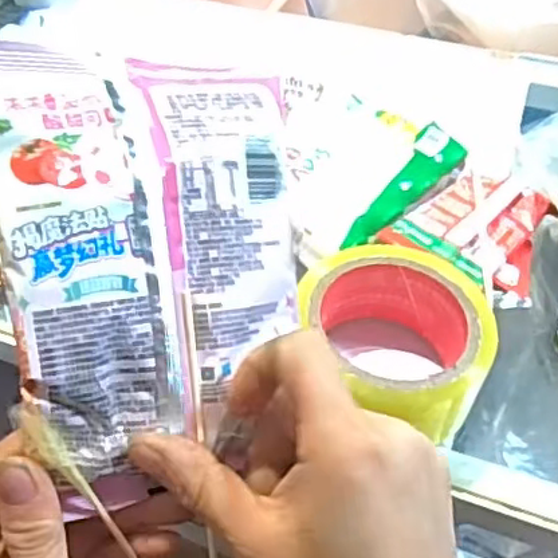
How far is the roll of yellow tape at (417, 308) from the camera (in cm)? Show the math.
Endpoints: (298, 282), (486, 377)
True span ~ 11.4 cm
Span in the image = sqrt((486 - 298)**2 + (377 - 282)**2) = 211 px
Focal length ~ 760 px
Depth = focal length * true span / span in the image = 760 * 11.4 / 211 = 41.1 cm
